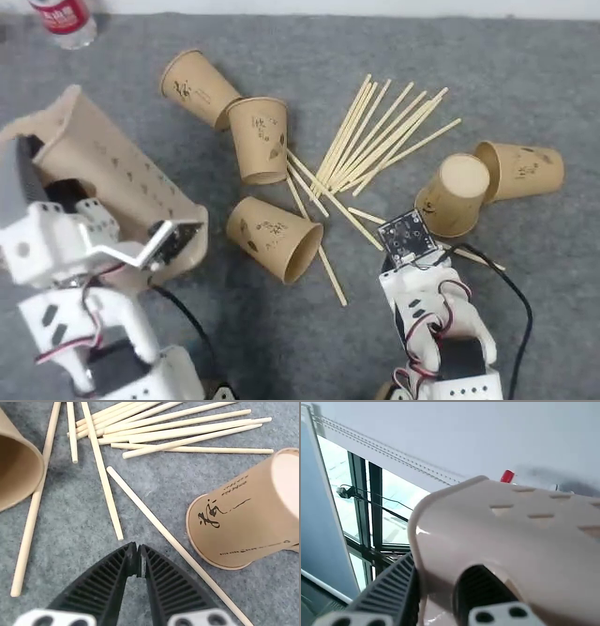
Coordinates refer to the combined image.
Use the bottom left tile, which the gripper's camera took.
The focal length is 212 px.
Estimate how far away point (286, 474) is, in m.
0.115
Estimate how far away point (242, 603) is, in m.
0.176
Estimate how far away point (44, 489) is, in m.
0.167
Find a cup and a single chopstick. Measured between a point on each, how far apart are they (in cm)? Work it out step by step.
Cup: at (247, 518), depth ≈ 12.7 cm
Single chopstick: at (154, 518), depth ≈ 17.6 cm
Offset across the image ≈ 5.3 cm
Depth offset = 17.6 − 12.7 = 4.9 cm
Total distance = √(offset across the image² + depth offset²) = √(5.3² + 4.9²) = 7.2 cm
